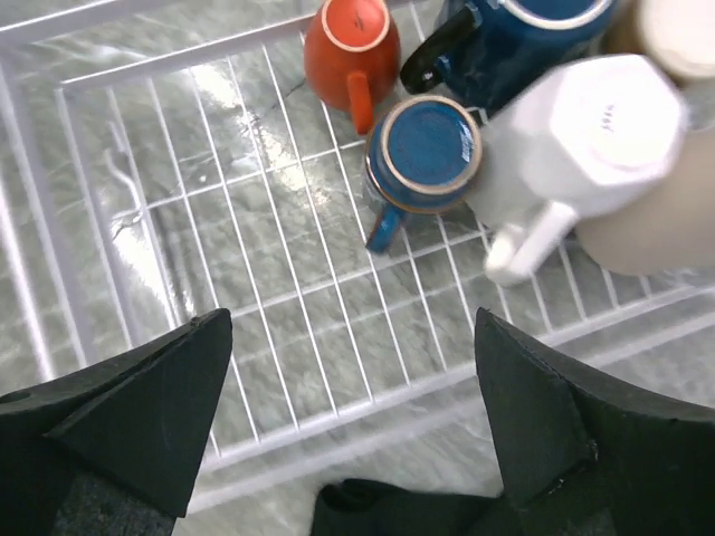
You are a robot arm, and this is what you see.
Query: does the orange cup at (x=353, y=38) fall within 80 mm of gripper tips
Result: no
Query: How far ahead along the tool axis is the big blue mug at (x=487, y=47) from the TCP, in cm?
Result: 16.5 cm
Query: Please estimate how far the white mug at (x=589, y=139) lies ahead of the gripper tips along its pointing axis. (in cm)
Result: 8.4 cm
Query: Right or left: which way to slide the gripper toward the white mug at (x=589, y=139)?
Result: right
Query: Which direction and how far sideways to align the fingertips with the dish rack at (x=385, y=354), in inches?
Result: right 0.8 in
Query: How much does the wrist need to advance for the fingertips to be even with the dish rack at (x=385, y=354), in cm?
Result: 8.3 cm
